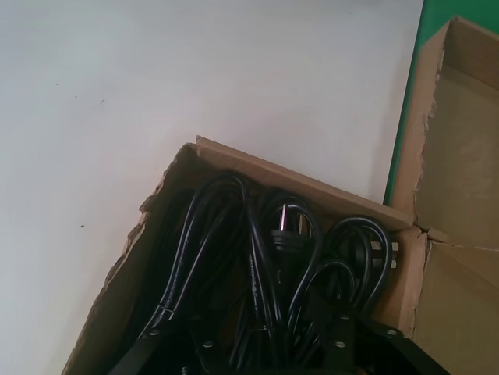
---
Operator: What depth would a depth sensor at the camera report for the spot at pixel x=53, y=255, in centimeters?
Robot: 22
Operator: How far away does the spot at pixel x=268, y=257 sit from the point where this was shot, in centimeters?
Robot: 17
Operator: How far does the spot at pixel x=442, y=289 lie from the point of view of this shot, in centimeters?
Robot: 24
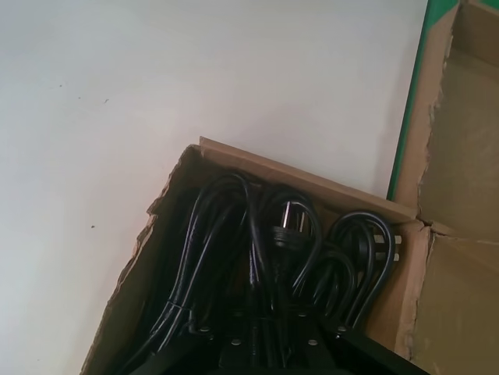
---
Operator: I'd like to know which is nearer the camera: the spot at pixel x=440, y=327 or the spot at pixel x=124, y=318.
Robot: spot at pixel x=124, y=318
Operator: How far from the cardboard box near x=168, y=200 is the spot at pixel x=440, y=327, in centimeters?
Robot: 24
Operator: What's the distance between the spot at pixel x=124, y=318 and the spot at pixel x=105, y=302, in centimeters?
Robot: 3
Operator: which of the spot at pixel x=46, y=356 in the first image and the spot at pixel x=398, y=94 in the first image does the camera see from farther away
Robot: spot at pixel x=398, y=94 in the first image
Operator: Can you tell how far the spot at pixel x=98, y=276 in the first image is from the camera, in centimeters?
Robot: 22
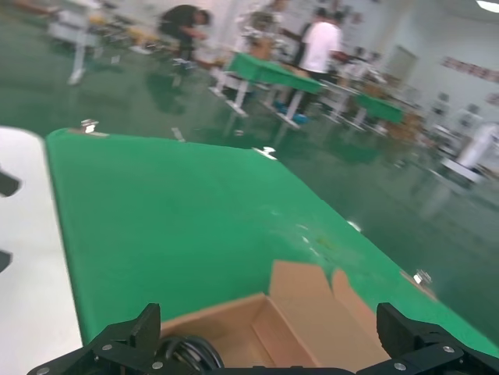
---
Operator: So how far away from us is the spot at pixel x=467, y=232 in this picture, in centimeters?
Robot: 302
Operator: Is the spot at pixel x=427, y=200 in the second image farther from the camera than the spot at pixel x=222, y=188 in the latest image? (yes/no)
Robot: no
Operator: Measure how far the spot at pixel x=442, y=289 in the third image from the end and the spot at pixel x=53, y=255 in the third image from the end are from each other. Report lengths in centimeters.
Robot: 30
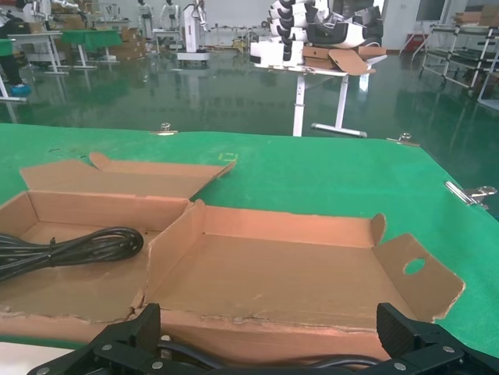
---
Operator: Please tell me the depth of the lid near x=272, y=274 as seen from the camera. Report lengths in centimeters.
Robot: 33
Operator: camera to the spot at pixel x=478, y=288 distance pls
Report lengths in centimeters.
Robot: 34
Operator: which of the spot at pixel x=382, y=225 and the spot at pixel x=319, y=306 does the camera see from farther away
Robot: spot at pixel x=382, y=225
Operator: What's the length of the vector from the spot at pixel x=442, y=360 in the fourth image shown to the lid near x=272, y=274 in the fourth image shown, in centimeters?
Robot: 25
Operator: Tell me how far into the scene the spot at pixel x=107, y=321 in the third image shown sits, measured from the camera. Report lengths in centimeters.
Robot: 32
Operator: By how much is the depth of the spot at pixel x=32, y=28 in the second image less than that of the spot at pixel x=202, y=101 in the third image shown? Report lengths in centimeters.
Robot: 318
